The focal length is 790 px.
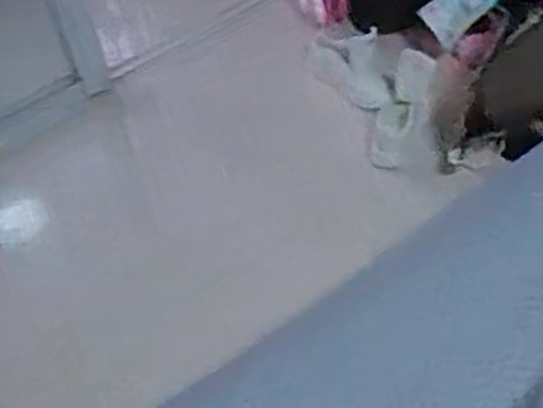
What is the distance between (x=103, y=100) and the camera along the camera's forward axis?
7.290 feet

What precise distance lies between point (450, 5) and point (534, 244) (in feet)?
3.73

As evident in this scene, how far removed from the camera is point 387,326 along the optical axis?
100.2 centimetres

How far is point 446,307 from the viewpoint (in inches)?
39.57

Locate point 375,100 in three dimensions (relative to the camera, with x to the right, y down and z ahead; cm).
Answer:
(26.2, -25.8, 199.7)

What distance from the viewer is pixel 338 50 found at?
2101 mm

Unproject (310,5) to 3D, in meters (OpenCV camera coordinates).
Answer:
(0.118, -0.596, 2.442)

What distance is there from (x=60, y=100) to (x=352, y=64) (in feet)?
2.65

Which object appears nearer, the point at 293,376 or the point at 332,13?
the point at 293,376

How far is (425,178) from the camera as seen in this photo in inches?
72.11

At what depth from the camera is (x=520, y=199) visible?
1125mm

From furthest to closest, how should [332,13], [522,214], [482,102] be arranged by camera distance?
1. [332,13]
2. [482,102]
3. [522,214]

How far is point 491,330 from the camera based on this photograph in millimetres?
971

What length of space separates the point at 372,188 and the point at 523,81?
411 millimetres

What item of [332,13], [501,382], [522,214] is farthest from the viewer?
[332,13]

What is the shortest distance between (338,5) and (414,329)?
158.7 cm

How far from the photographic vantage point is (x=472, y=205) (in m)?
1.16

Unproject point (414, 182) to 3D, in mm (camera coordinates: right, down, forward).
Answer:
(333, -50, 1842)

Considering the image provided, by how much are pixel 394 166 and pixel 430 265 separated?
0.83m

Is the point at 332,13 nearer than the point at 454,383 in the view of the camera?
No

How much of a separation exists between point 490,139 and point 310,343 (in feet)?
3.18

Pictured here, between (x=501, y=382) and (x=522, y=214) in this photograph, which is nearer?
(x=501, y=382)

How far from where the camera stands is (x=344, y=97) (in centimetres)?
202.3
